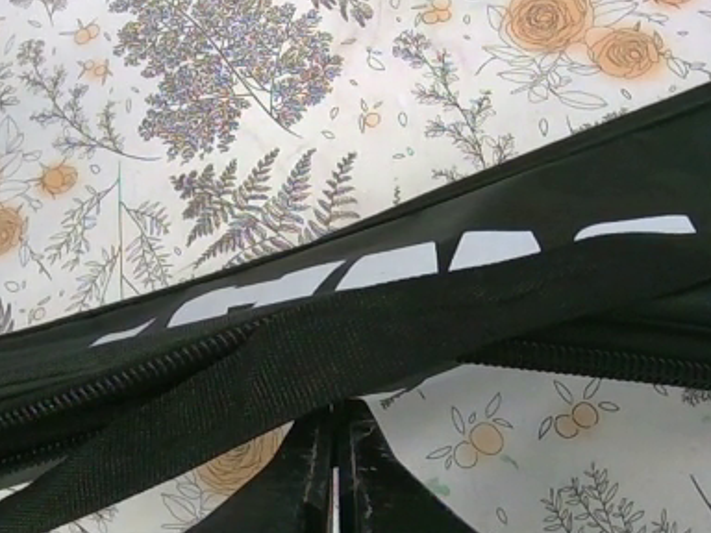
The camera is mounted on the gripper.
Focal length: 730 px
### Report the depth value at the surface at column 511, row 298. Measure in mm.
The depth is 121 mm.

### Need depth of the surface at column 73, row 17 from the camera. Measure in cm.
It's about 41.5 cm away.

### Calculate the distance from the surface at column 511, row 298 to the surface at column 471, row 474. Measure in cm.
That's roughly 15.9 cm.

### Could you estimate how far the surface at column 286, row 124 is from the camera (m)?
I'd estimate 0.350 m.

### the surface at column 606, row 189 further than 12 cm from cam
yes

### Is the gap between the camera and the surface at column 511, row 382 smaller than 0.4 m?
yes

